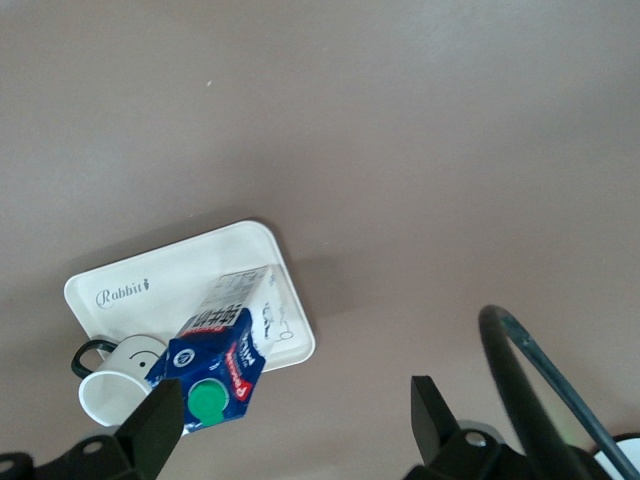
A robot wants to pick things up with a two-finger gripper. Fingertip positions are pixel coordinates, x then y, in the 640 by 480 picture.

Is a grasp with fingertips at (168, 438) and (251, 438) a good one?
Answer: No

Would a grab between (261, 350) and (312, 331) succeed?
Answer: No

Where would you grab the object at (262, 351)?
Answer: [[178, 405], [258, 386]]

